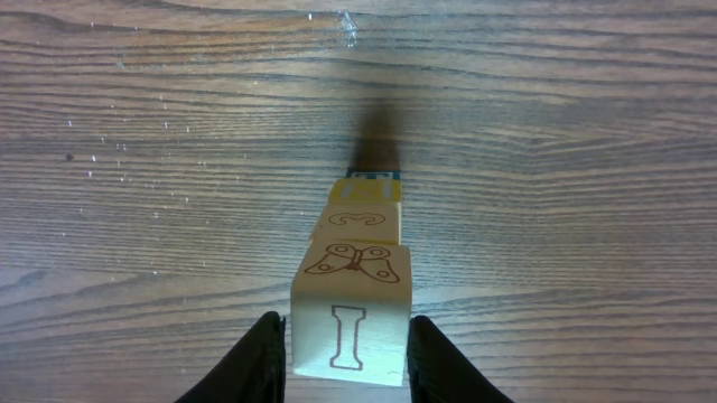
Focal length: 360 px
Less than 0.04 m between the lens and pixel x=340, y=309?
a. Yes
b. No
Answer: b
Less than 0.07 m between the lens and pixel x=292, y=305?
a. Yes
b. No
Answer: b
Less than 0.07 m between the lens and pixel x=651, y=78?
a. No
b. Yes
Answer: a
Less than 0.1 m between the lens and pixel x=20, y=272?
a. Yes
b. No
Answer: b
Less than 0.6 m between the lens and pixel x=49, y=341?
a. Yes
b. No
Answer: a
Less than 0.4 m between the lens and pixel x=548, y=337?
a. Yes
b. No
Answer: a
